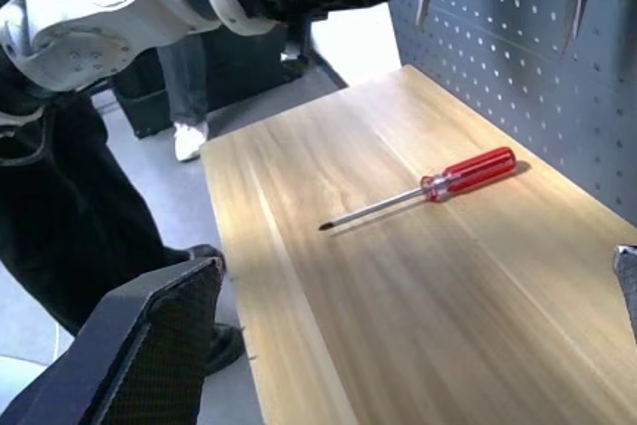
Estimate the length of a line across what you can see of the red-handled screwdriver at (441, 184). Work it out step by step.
Actual span ≈ 17.9 cm
Opposite edges: (324, 230), (513, 156)
Span in pixels = √((513 − 324)² + (230 − 156)²) = 203 px
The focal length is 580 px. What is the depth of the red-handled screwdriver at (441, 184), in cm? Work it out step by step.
Depth = focal length × actual span ÷ span in pixels = 580 × 17.9 ÷ 203 = 51.1 cm
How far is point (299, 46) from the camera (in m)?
0.324
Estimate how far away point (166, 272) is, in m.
0.094
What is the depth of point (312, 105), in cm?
73.6
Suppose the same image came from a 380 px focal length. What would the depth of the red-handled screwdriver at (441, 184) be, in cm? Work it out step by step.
Depth = focal length × actual span ÷ span in pixels = 380 × 17.9 ÷ 203 = 33.5 cm
